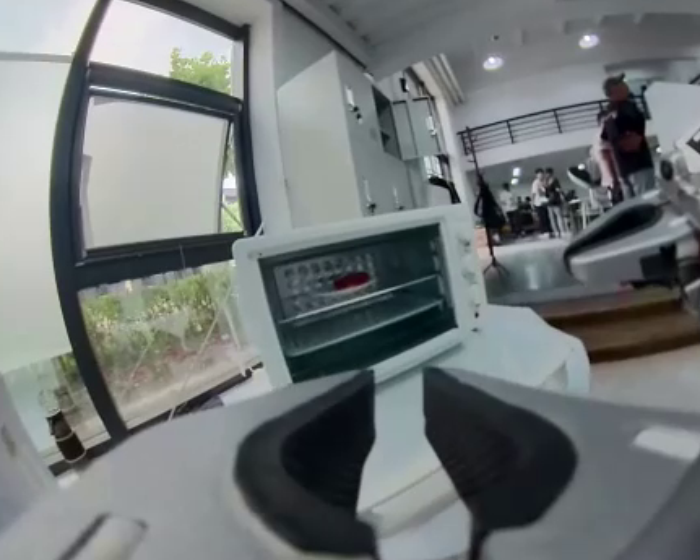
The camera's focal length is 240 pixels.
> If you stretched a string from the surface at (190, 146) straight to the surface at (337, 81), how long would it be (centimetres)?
approx 85.5 centimetres
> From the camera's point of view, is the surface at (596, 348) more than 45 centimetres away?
Yes
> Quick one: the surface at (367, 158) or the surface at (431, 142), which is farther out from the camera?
The farther one is the surface at (431, 142).
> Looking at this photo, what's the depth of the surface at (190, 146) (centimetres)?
112.7 centimetres, roughly.
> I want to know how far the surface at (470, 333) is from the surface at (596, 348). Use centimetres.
Best guess: 126.2 centimetres.
